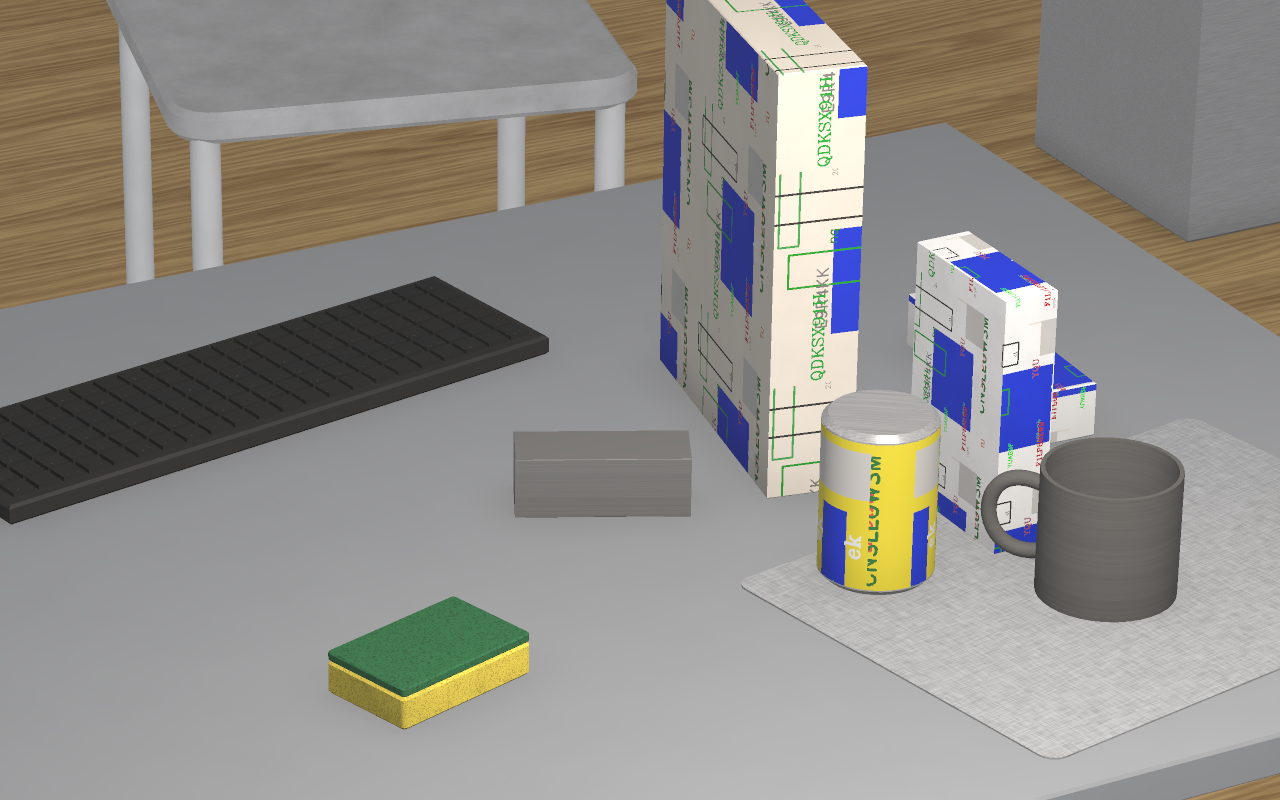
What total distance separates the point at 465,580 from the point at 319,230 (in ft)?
7.771

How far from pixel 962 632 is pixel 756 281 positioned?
0.929 feet

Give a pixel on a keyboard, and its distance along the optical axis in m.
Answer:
(248,392), 3.380 m

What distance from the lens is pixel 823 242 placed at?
3219 millimetres

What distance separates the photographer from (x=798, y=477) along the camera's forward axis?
328.5 cm

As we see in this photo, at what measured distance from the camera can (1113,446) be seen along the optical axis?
3178 mm

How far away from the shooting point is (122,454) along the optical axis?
3292 millimetres

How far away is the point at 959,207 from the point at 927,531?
0.613 m

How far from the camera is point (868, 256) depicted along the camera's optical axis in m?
3.642

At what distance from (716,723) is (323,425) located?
18.75 inches

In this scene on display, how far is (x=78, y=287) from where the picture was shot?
536.8cm

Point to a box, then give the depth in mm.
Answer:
(984, 376), 3182 mm

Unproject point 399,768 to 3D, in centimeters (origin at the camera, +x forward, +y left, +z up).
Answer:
(295.9, 14.0, -21.4)

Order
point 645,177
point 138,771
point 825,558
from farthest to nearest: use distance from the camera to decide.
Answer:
point 645,177, point 825,558, point 138,771

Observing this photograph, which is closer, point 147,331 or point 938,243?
point 938,243

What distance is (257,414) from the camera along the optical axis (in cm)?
335.0

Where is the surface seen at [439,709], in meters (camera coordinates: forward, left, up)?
(3.014, 0.119, -0.183)

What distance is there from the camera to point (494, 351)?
3.452m

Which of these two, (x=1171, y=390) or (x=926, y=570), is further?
(x=1171, y=390)
